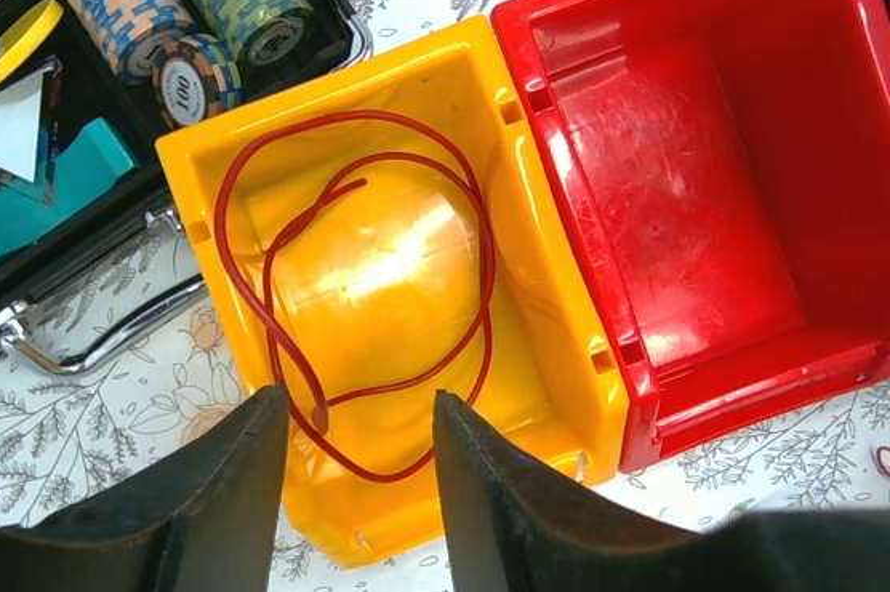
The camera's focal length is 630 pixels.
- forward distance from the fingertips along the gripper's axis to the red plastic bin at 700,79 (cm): 18.3
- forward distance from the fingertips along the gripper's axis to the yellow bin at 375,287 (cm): 11.5
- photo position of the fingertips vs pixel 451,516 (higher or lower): higher
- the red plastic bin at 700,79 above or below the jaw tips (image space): above
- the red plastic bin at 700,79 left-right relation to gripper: right
